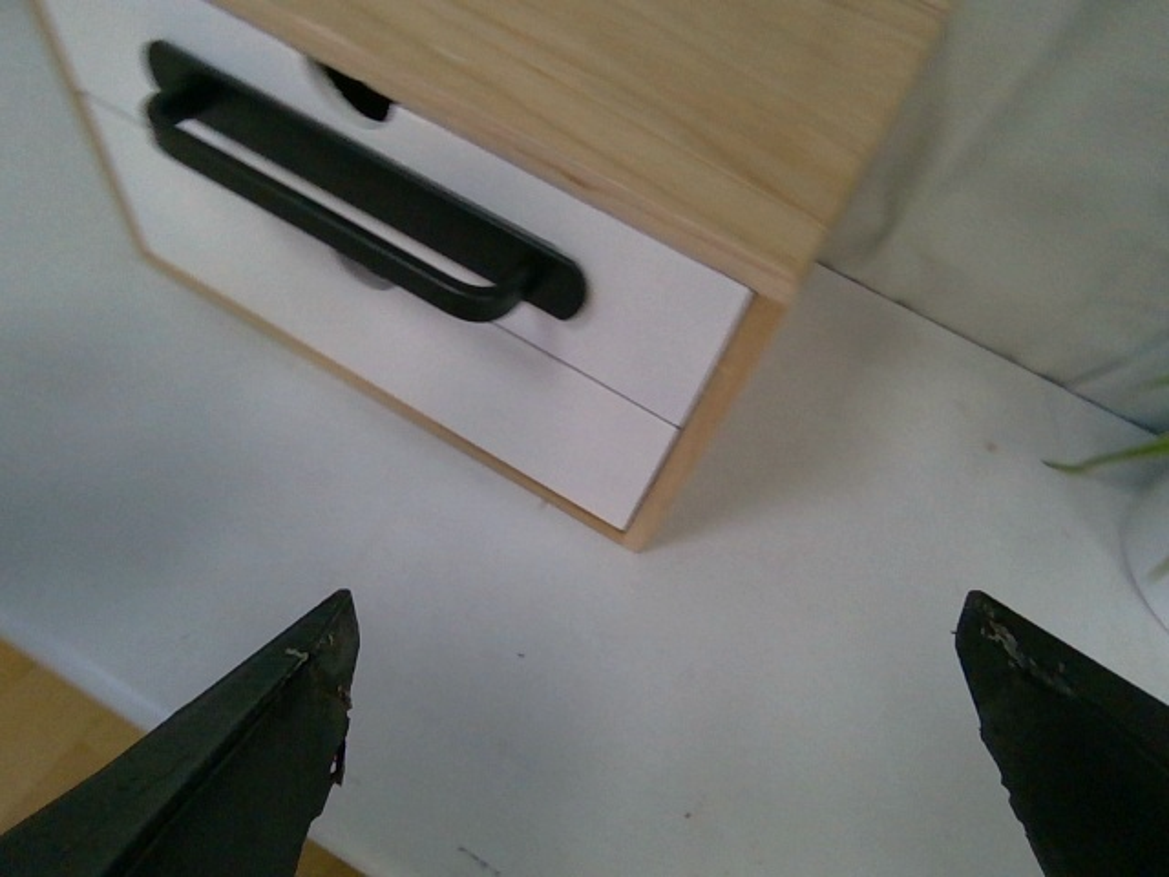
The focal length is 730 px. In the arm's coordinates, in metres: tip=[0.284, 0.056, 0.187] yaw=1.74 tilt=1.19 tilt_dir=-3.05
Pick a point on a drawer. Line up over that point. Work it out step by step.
Drawer: at (640, 320)
Spot straight below the gripper: (483, 871)
Gap right in the image ~ 0.028 m
Gap up in the image ~ 0.154 m
Image right, in the arm's axes = (cos(yaw), sin(yaw)) = (cos(1.74), sin(1.74)) = (-0.168, 0.986)
Image up, in the arm's axes = (-sin(yaw), cos(yaw)) = (-0.986, -0.168)
Move = gap right * image right + gap up * image up = 0.028 * (-0.168, 0.986) + 0.154 * (-0.986, -0.168) = (-0.157, 0.002) m
Target = tip + move = (0.284, 0.056) + (-0.157, 0.002) = (0.127, 0.058) m
Length of the move = sqrt((-0.157)**2 + 0.002**2) = 0.157 m
Lined up already (within 0.02 m)? 0.157 >= 0.02, so no
